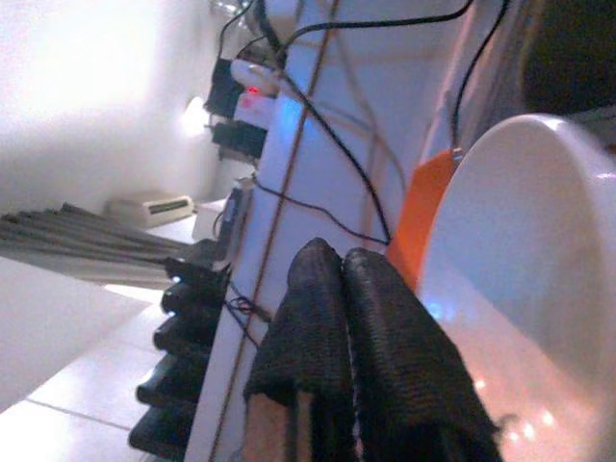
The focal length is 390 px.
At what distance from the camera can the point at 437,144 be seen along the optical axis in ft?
1.607

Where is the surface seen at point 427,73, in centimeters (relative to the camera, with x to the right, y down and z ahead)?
(14.5, -20.4, 47.8)

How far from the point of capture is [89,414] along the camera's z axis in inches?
32.93

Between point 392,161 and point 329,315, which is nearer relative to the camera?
point 329,315

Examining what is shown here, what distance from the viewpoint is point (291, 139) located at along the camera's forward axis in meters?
0.492

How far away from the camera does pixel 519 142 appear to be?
0.496ft

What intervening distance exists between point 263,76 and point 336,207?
0.649ft

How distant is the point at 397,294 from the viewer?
0.071m

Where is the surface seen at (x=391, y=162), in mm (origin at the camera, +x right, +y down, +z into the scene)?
(103, -97, 500)

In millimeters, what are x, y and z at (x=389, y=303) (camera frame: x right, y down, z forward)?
(14, 12, 68)

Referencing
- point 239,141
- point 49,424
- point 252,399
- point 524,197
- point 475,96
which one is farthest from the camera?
point 49,424

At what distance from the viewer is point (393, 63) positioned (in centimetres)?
47.5

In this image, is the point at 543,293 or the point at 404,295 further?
the point at 543,293

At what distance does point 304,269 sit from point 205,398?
570 mm

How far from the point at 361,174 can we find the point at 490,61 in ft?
0.648

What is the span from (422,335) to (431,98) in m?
0.483

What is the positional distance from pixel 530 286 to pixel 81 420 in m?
0.945

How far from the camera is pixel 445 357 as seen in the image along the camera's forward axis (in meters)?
0.061

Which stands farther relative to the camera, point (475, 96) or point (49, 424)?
point (49, 424)

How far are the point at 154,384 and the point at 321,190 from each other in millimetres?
443

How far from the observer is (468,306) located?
207mm

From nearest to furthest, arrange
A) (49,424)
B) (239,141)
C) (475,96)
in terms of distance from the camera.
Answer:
(475,96), (239,141), (49,424)

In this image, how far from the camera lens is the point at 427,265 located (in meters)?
0.228
